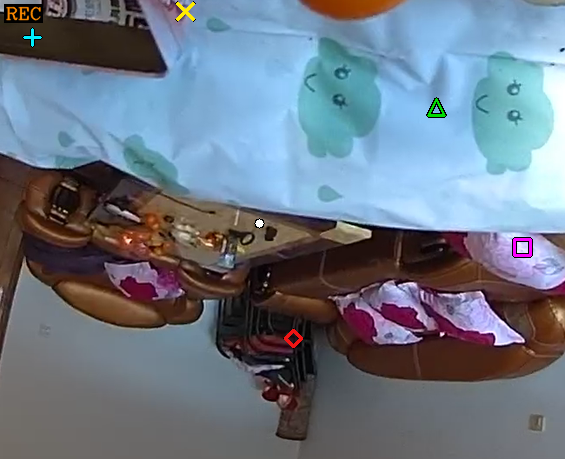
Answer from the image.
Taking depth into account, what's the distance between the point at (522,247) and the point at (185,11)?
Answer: Roughly 3.8 feet.
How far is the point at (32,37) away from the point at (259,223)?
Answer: Roughly 5.0 feet.
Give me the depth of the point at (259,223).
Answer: Roughly 5.8 feet.
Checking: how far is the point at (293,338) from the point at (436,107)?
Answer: Roughly 13.1 feet.
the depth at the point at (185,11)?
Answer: Roughly 0.7 feet.
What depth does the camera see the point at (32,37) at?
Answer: Roughly 0.8 feet.
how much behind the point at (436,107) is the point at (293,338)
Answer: Roughly 12.7 feet.
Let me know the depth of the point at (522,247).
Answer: Roughly 3.9 feet.
